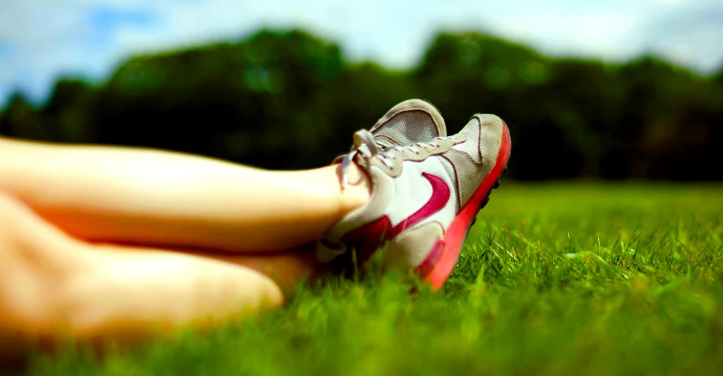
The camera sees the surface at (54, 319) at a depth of 78.6 cm.
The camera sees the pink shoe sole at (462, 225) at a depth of 108.9 cm.
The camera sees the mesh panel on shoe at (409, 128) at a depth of 119.9 cm.
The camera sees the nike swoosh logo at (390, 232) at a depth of 100.0 cm.
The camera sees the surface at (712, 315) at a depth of 84.1 cm.
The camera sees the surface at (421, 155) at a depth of 110.2 cm.
